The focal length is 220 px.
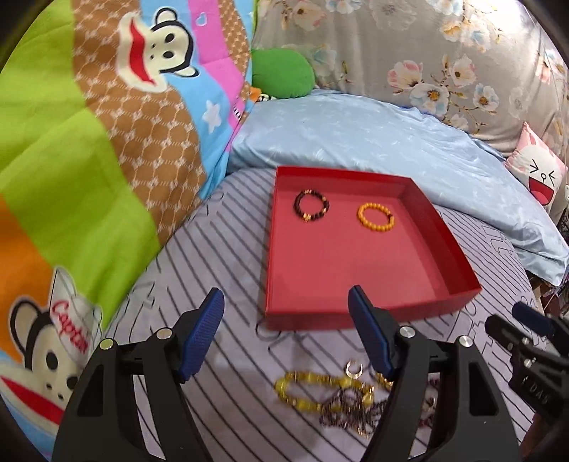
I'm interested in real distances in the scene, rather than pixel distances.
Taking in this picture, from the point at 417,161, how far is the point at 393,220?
0.803 ft

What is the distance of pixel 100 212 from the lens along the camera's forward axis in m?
0.191

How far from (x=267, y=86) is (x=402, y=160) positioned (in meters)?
0.639

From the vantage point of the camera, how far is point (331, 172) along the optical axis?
33.8cm

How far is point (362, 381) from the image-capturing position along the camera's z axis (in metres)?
0.158

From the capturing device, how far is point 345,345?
0.186m

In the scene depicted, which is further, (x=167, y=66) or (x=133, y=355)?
(x=167, y=66)

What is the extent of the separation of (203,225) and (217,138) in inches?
7.47

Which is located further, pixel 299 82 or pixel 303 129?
pixel 299 82

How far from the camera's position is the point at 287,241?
0.928 feet

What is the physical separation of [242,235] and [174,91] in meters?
0.251

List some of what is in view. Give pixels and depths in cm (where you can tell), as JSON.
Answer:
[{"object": "striped sheet", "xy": [227, 248], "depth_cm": 26.8}, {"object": "dark beaded bracelet", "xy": [311, 205]}, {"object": "shallow red cardboard tray", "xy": [441, 248], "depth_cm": 25.1}]

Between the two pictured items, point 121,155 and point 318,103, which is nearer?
point 121,155

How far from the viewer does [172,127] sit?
0.265 meters

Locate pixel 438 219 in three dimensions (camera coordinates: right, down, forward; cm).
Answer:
(22.5, -1.7, 26.2)

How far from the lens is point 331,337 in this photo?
7.59 inches

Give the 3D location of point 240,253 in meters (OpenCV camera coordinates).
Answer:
(-0.054, 0.027, 0.265)

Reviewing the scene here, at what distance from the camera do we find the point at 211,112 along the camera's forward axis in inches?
13.27
